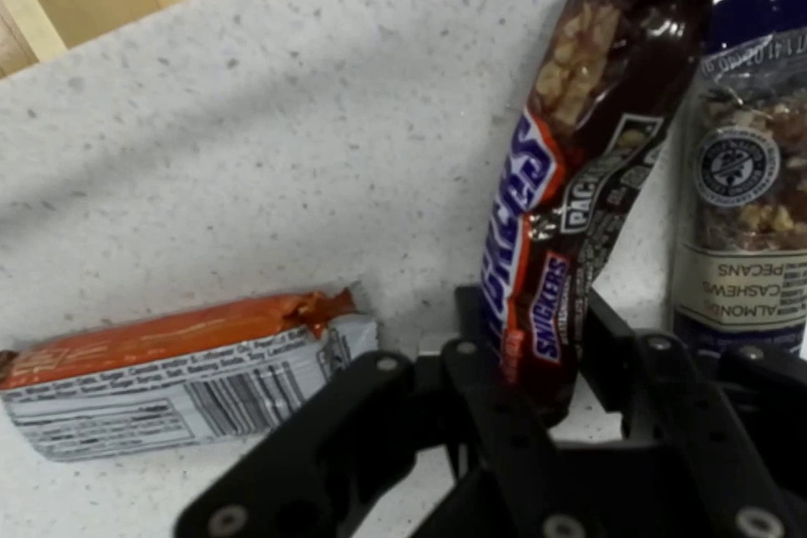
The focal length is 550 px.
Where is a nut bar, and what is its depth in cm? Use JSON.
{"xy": [613, 77], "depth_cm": 10.6}
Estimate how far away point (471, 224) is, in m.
0.160
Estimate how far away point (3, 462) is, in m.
0.207
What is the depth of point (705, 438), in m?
0.087
